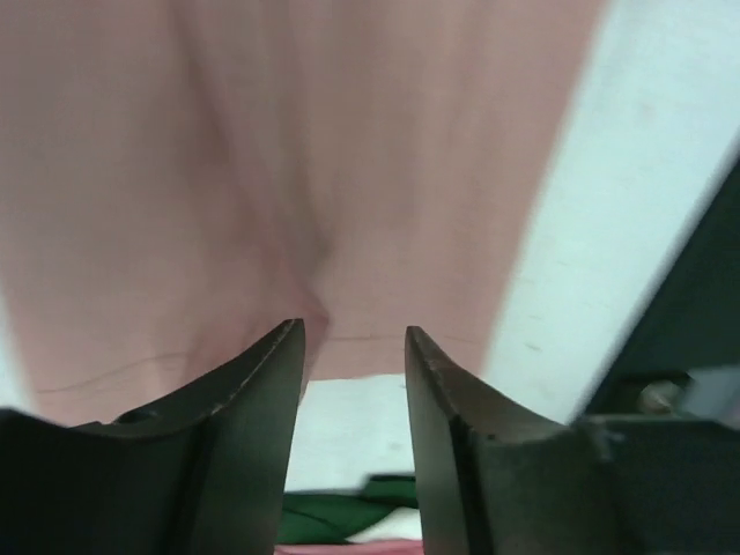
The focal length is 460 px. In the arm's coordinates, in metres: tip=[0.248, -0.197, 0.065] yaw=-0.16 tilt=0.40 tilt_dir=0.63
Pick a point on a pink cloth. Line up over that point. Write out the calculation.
Pink cloth: pixel (227, 168)
Spot straight below the gripper: (322, 258)
Gap right in the picture ≈ -0.032 m
Gap up in the picture ≈ 0.041 m
Picture right, in the arm's axes = (cos(yaw), sin(yaw)) = (cos(-0.16), sin(-0.16)) = (0.987, -0.159)
Picture up, in the arm's axes = (-sin(yaw), cos(yaw)) = (0.159, 0.987)
Move = gap right × picture right + gap up × picture up = -0.032 × (0.987, -0.159) + 0.041 × (0.159, 0.987) = (-0.025, 0.046) m
Target = tip + move = (0.248, -0.197) + (-0.025, 0.046) = (0.223, -0.151) m
Length of the move = √((-0.025)² + 0.046²) = 0.052 m
Lined up to begin with (within 0.02 m)? 0.052 ≥ 0.02, so no
